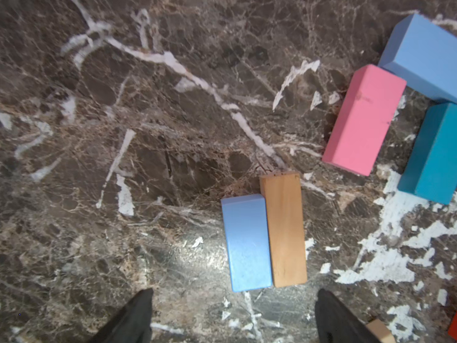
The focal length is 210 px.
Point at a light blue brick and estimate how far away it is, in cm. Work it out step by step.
Position in the image: (244, 210)
Opposite edges: (242, 196), (254, 289)
Apparent size = √((254 - 242)² + (289 - 196)²) = 94 px
Actual size ≈ 6.3 cm
Distance = focal length × actual size / apparent size = 210 × 6.3 / 94 = 14.1 cm
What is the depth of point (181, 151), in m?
0.14
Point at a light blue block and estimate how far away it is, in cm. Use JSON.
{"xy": [441, 67], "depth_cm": 13.1}
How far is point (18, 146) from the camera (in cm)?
13.3
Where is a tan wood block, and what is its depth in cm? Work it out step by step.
Position in the image: (281, 185)
Opposite edges: (279, 172), (290, 285)
Apparent size = √((290 - 279)² + (285 - 172)²) = 114 px
Actual size ≈ 7.6 cm
Distance = focal length × actual size / apparent size = 210 × 7.6 / 114 = 14.0 cm
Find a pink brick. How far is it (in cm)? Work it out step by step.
Position in the image: (375, 90)
Opposite edges: (340, 110), (387, 129)
Apparent size = √((387 - 340)² + (129 - 110)²) = 51 px
Actual size ≈ 3.2 cm
Distance = focal length × actual size / apparent size = 210 × 3.2 / 51 = 13.2 cm
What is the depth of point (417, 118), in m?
0.15
